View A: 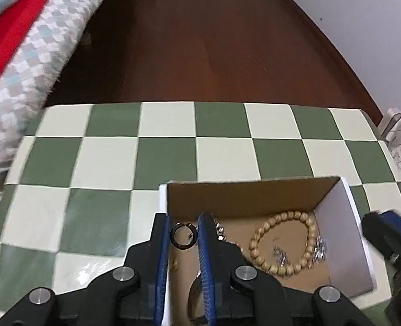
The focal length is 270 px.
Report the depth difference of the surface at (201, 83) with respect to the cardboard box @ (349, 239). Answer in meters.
The surface at (201, 83) is farther by 0.875 m.

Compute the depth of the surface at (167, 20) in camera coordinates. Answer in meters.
Maybe 1.442 m.

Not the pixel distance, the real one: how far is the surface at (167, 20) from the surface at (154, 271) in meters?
Close to 1.627 m.

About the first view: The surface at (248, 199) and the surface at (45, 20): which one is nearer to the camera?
I'd say the surface at (248, 199).

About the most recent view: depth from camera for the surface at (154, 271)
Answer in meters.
About 0.078 m.

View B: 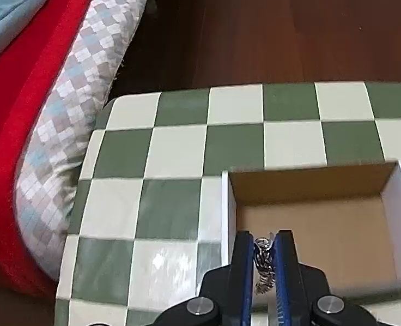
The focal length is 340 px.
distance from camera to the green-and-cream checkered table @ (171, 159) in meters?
About 0.423 m.

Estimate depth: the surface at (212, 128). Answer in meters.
Depth: 0.437 m.

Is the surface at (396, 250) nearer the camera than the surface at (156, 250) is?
yes

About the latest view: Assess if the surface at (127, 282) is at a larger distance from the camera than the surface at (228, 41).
no

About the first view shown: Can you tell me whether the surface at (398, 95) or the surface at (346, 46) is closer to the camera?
The surface at (398, 95) is closer.

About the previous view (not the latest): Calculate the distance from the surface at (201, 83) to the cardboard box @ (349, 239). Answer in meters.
My estimate is 0.974 m.

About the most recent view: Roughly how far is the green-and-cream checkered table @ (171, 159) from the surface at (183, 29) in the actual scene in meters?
Estimated: 1.010 m.

